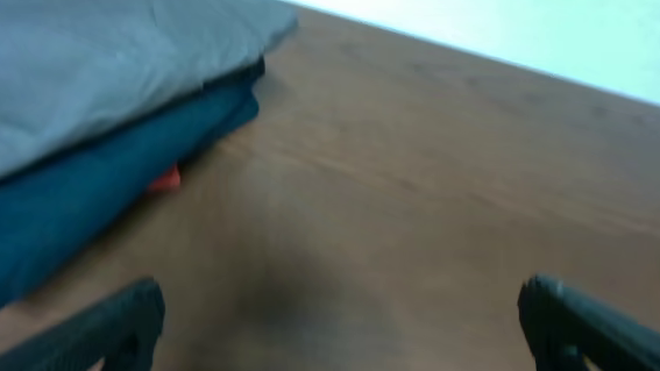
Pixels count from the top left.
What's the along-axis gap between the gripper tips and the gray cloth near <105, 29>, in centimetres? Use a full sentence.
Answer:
Looking down the gripper's axis, the fingertips are behind the gray cloth near <105, 29> by 16.5 cm.
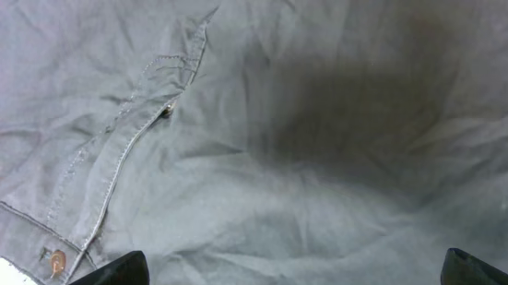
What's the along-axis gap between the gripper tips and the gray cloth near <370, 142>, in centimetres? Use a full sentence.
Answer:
Looking down the gripper's axis, the fingertips are behind the gray cloth near <370, 142> by 10.1 cm.
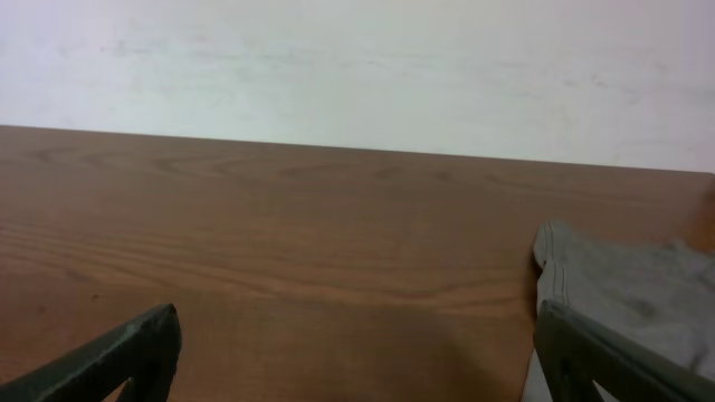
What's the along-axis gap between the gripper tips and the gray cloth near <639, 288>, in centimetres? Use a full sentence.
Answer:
Looking down the gripper's axis, the fingertips are behind the gray cloth near <639, 288> by 21.0 cm.
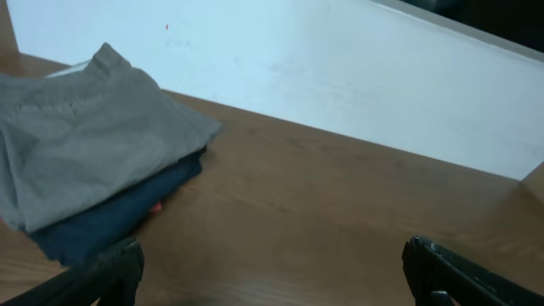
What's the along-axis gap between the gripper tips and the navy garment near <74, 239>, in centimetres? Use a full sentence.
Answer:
Looking down the gripper's axis, the fingertips are behind the navy garment near <74, 239> by 16.7 cm.
